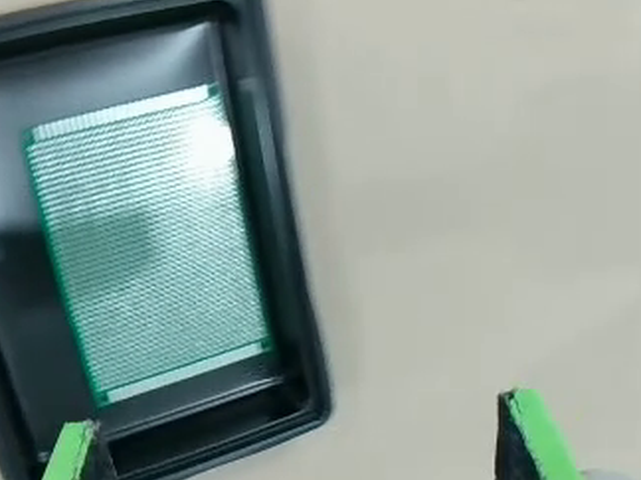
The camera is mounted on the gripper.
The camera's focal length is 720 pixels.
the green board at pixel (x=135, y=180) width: 80 mm
